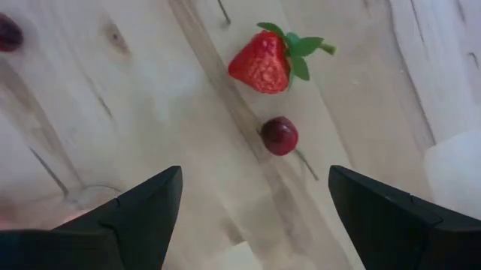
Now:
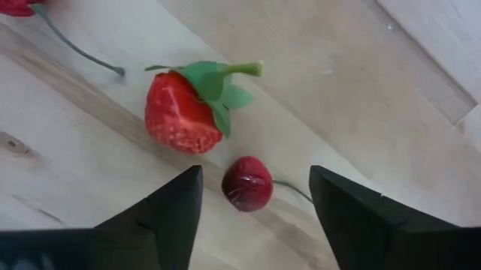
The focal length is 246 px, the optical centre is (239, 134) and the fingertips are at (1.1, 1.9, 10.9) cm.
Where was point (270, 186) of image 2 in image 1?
[296, 140]
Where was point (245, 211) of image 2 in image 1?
[271, 152]
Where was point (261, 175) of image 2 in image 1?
[293, 129]
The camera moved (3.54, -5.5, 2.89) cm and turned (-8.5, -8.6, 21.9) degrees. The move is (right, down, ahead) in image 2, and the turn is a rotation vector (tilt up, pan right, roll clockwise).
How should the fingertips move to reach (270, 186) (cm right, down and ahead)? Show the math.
In image 1: (296, 140)
Lens distortion: small
With the camera's turn undone = (296, 140) rotated by (8.5, 8.6, -21.9) degrees = (328, 73)
Disparity in y = 73 − 186 = -113 px
Pixels from centre = 73 − 134 = -61 px
Depth = (focal length × move down − pixels from centre × move ahead) / disparity = (246 × (-5.5) − (-61) × 2.89) / (-113) = (-1353 − (-176.29)) / (-113) = -1176.71 / (-113) = 10.4 cm
Right of the camera = (x − centre x) × depth / focal length = (270 − 239) × 10.4 / 246 = 1.3 cm
Down from the camera = (y − centre y) × depth / focal length = (186 − 134) × 10.4 / 246 = 2.2 cm
Offset = (right, down, depth) − fingertips = (1.3, 2.2, 10.4) − (1.1, 1.9, 10.9) = (0.2, 0.3, -0.5) cm
Is that point where the fingertips would close? yes
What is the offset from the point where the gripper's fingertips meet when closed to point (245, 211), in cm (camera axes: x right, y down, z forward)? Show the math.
In image 1: (271, 152)
Lens distortion: small
With the camera's turn undone = (271, 152) rotated by (8.5, 8.6, -21.9) degrees = (307, 95)
Disparity in y = 95 − 211 = -116 px
Pixels from centre = 95 − 134 = -39 px
Depth = (focal length × move down − pixels from centre × move ahead) / disparity = (246 × (-5.5) − (-39) × 2.89) / (-116) = (-1353 − (-112.71)) / (-116) = -1240.29 / (-116) = 10.7 cm
Right of the camera = (x − centre x) × depth / focal length = (245 − 239) × 10.7 / 246 = 0.3 cm
Down from the camera = (y − centre y) × depth / focal length = (211 − 134) × 10.7 / 246 = 3.3 cm
Offset = (right, down, depth) − fingertips = (0.3, 3.3, 10.7) − (1.1, 1.9, 10.9) = (-0.8, 1.4, -0.2) cm
Is that point where the fingertips would close? maybe
